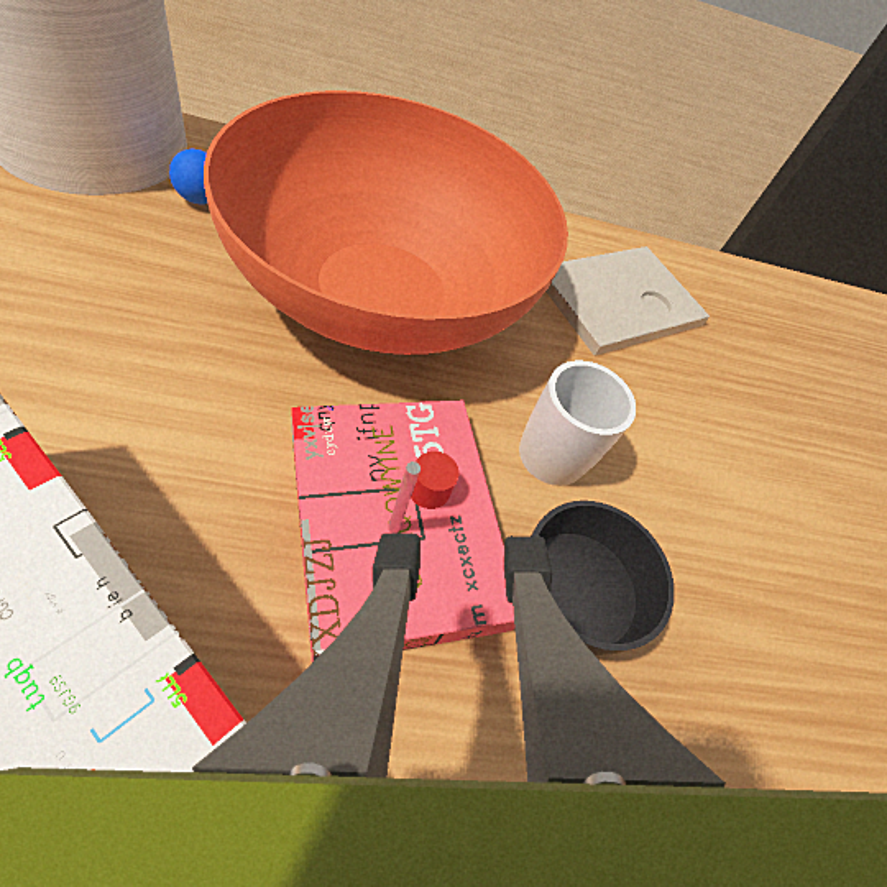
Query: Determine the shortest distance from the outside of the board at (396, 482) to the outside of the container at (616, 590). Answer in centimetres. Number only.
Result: 0.4
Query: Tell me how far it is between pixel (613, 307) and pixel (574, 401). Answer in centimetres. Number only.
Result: 9.9
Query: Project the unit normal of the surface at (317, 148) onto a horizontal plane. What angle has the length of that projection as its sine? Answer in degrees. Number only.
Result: 60
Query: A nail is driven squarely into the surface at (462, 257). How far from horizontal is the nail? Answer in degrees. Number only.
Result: 58
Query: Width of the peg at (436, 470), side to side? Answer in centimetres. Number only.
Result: 1.8
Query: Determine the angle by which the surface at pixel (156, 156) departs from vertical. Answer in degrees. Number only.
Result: 0
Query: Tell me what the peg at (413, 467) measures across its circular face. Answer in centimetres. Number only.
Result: 0.5
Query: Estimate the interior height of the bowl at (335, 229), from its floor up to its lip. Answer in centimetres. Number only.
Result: 5.8
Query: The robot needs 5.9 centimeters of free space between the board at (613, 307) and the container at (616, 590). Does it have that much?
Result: Yes.
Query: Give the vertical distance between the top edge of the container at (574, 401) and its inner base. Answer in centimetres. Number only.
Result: 4.2
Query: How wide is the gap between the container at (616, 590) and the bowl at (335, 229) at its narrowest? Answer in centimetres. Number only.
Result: 7.9
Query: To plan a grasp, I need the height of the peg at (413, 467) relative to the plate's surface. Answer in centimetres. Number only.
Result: 4.5
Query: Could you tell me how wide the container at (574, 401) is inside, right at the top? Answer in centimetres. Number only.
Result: 3.3
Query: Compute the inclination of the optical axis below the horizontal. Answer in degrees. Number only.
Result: 55
